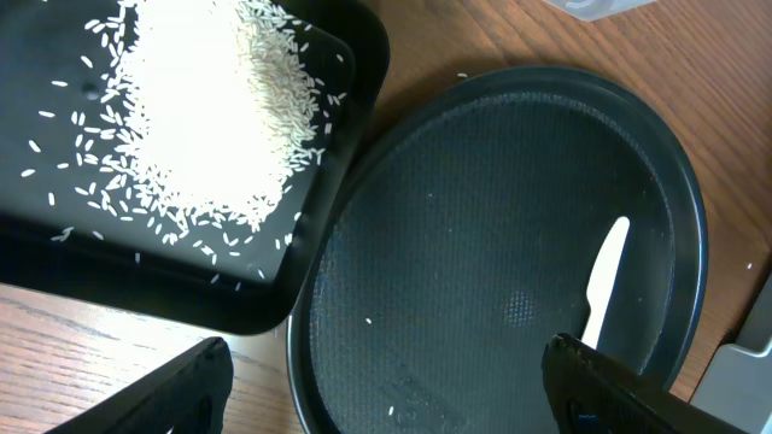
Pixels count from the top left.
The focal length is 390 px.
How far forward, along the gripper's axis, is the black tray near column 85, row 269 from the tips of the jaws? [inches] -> 4.1 in
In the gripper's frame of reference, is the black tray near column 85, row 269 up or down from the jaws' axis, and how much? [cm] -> down 4.5 cm
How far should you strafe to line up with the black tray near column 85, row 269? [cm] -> left 16.3 cm
